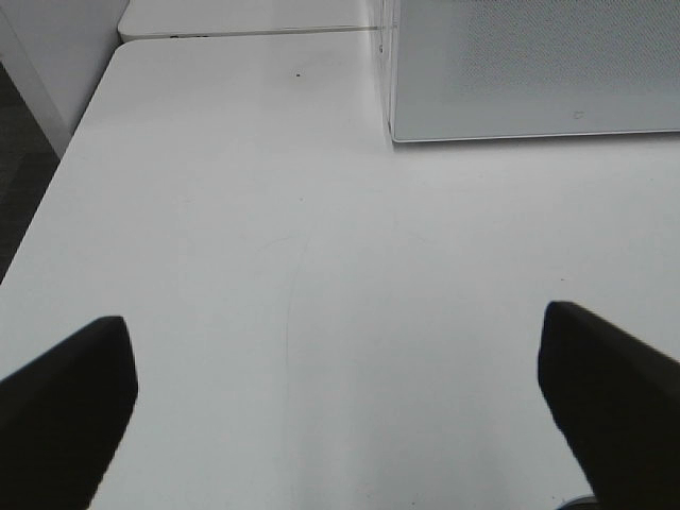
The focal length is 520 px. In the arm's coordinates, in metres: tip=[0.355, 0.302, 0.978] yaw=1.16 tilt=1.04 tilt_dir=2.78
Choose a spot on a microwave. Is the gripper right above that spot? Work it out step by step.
Microwave: pixel (473, 69)
Going straight down, the gripper lands: below the image
Gap right in the image ≈ 0.112 m
Gap up in the image ≈ 0.356 m
Image right, in the arm's axes = (cos(yaw), sin(yaw)) = (cos(1.16), sin(1.16)) = (0.399, 0.917)
Image up, in the arm's axes = (-sin(yaw), cos(yaw)) = (-0.917, 0.399)
Move = gap right · image right + gap up · image up = 0.112 · (0.399, 0.917) + 0.356 · (-0.917, 0.399) = (-0.282, 0.245) m
New position = tip + move = (0.355, 0.302) + (-0.282, 0.245) = (0.073, 0.547) m
Distance to move = √((-0.282)² + 0.245²) = 0.374 m
Lined up (within 0.02 m)? 0.374 ≥ 0.02, so no
